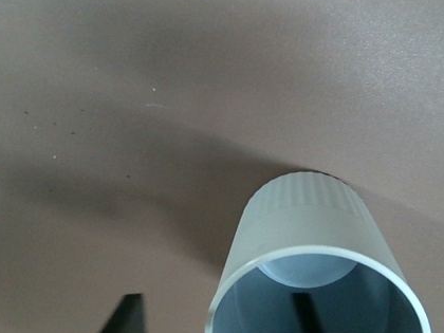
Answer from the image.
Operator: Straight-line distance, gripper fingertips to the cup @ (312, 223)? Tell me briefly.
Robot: 5.2 cm.
